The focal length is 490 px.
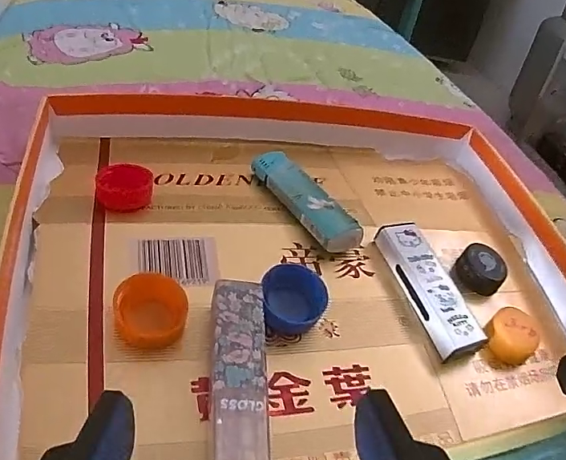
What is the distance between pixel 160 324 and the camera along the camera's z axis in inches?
7.49

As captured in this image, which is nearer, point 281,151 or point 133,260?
point 133,260

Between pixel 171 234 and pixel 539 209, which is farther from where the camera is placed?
pixel 539 209

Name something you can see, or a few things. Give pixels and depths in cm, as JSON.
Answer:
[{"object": "pastel cartoon-sheep cloth", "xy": [174, 50], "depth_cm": 41.9}, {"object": "shallow orange-rimmed box", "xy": [14, 227], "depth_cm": 18.8}]

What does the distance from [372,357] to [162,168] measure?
6.20 inches

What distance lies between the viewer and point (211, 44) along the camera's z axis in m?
0.443

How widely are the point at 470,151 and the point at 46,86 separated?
0.325m

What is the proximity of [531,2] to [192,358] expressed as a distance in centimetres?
237.6

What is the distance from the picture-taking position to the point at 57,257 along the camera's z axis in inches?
8.09

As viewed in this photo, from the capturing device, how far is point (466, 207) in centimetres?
31.7

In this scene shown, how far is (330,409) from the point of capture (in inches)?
7.40

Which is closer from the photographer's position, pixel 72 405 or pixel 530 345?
pixel 72 405

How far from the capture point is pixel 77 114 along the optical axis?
27.3 centimetres

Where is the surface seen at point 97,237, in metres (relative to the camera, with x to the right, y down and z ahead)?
(-0.087, 0.003, 0.220)

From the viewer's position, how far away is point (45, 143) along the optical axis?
0.835 ft

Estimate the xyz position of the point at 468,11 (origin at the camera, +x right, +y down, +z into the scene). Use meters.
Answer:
(0.880, -1.036, 2.043)

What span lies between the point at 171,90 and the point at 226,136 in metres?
0.082

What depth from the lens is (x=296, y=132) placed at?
321 millimetres
